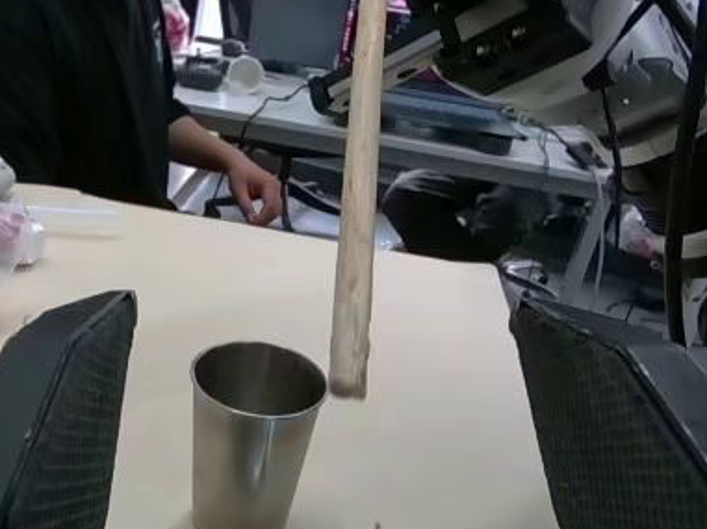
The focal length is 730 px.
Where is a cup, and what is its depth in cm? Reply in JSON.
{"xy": [258, 392], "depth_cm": 35.5}
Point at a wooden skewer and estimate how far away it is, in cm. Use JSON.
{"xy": [344, 355], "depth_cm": 10.6}
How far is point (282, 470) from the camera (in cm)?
31.9
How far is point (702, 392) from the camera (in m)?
0.07
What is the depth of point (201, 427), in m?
0.31
